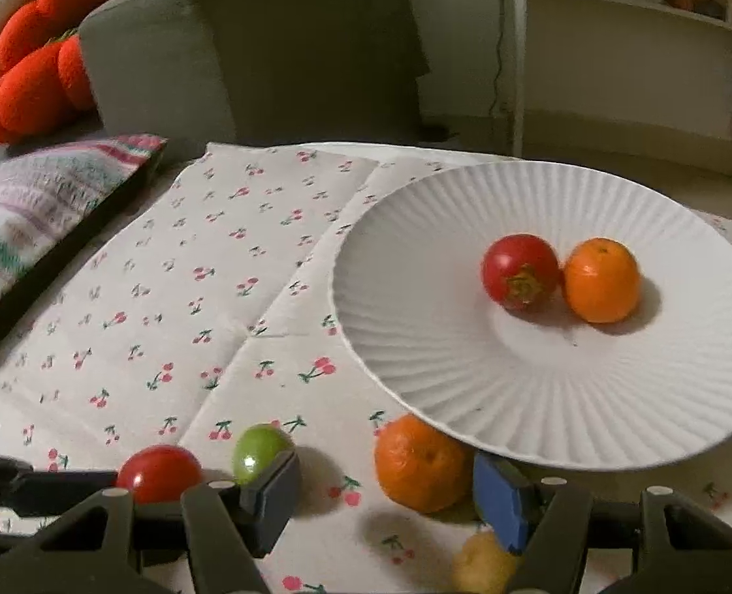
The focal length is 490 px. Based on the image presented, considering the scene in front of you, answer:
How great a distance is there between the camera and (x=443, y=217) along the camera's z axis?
265 mm

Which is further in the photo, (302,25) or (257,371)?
(302,25)

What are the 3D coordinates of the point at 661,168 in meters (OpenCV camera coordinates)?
(0.764, -0.359, 1.075)

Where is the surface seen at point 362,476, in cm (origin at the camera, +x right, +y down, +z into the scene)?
(-0.2, 7.2, 18.5)

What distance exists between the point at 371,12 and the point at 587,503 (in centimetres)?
79.2

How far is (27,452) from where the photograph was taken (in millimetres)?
210

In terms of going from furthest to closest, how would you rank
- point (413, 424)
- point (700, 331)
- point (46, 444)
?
point (46, 444) > point (700, 331) > point (413, 424)

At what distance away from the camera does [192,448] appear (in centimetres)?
20.4

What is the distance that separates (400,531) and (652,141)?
4.269 ft

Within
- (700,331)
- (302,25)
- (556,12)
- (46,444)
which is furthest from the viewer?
(556,12)

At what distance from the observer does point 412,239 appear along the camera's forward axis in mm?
253

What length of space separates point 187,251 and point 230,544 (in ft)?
0.973

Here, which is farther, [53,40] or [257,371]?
[53,40]

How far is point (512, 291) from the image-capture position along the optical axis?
0.712 feet

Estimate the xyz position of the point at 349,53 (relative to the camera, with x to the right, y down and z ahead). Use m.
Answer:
(-0.026, -0.358, 0.646)

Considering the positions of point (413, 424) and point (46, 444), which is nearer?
point (413, 424)

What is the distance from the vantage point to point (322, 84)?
0.585 m

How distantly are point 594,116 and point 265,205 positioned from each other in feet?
3.545

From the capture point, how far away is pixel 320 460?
194 mm

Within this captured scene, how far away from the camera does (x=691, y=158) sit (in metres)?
1.076

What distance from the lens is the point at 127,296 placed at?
0.996 feet

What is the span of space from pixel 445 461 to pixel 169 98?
43.7 cm

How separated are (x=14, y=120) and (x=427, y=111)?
0.968 metres
